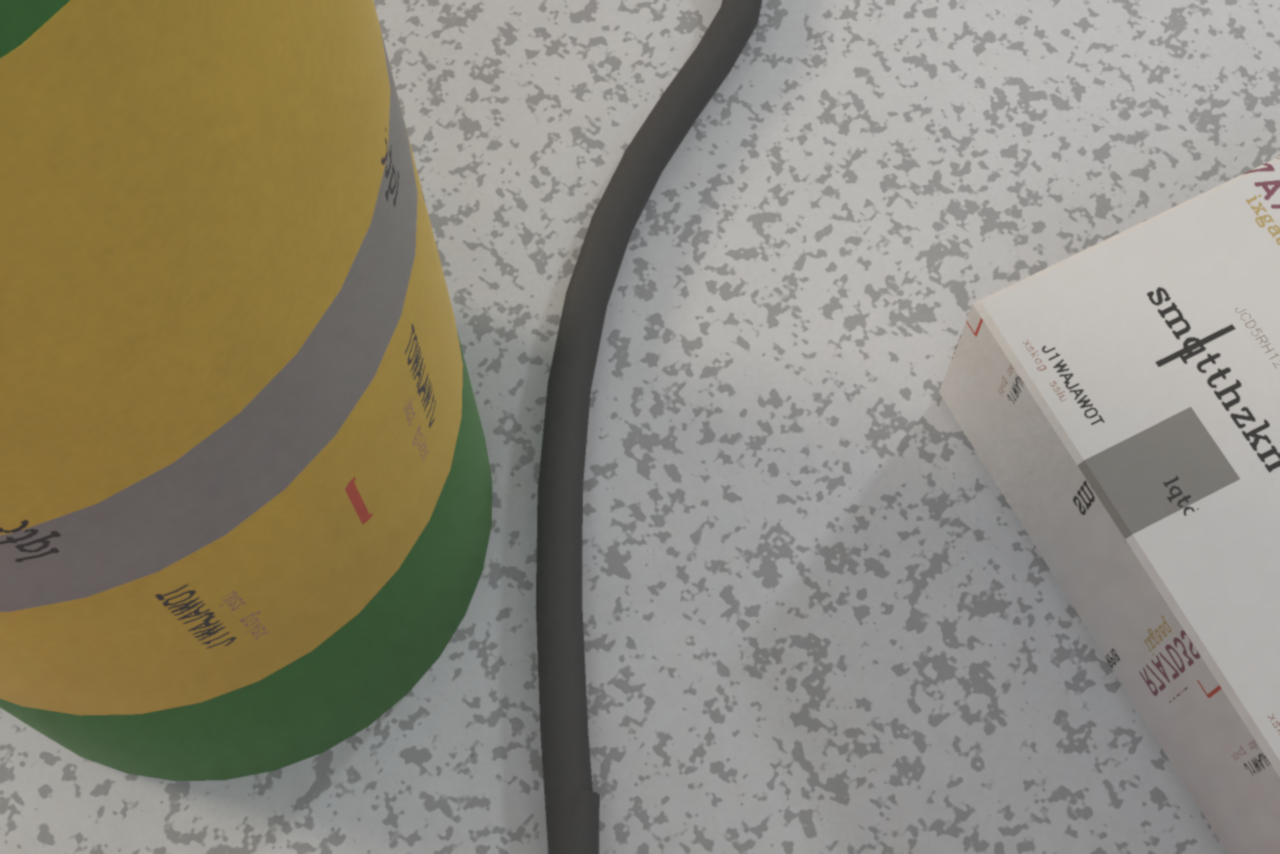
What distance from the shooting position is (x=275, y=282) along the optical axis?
0.13m

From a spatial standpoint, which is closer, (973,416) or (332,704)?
(332,704)

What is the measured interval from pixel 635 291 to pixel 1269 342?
0.289 ft

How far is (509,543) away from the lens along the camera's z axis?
23.9 centimetres

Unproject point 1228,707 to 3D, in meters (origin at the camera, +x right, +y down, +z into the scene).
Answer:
(0.069, 0.033, 0.201)

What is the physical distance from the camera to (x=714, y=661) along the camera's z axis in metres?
0.23

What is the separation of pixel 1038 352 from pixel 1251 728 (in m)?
0.05

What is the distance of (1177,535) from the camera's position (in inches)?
8.13

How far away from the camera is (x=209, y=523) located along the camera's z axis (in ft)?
0.49

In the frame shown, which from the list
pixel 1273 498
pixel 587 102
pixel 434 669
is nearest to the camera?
pixel 1273 498

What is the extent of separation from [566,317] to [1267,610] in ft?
0.33

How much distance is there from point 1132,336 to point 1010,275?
3.9cm

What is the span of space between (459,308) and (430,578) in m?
0.06

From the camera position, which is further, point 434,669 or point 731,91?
point 731,91

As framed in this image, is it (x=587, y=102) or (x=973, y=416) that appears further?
(x=587, y=102)

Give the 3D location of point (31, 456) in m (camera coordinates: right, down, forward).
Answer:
(-0.044, 0.002, 0.125)

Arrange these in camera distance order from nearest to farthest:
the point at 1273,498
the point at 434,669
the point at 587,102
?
the point at 1273,498
the point at 434,669
the point at 587,102

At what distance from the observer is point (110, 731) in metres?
0.20

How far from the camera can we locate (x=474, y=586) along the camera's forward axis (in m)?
0.23

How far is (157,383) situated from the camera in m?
0.13

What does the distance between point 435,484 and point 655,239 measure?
74mm

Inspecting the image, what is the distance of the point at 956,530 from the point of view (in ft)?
0.78

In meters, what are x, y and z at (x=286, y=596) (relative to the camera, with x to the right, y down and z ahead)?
(-0.036, 0.017, 0.175)
